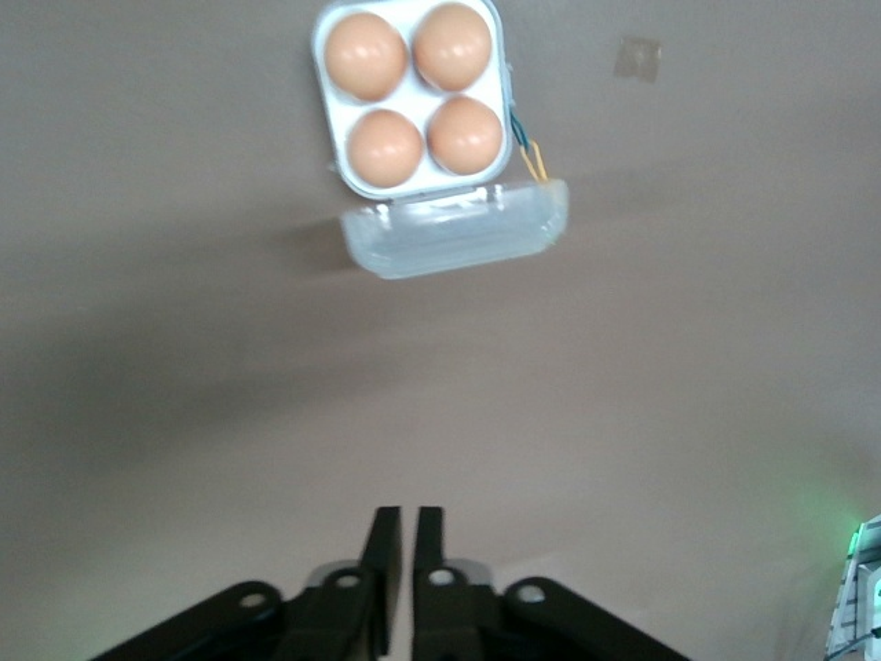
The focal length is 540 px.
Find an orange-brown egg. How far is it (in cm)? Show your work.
Position in the image: (463, 130)
Opposite edges: (431, 120), (499, 154)
Apparent span = sqrt((499 - 431)**2 + (154 - 120)**2) = 76 px
Actual span ~ 4.1 cm
Depth = focal length * actual span / apparent span = 540 * 4.1 / 76 = 29.1 cm
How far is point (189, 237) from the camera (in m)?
0.333
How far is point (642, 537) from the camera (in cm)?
51.7
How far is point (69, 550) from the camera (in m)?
0.408
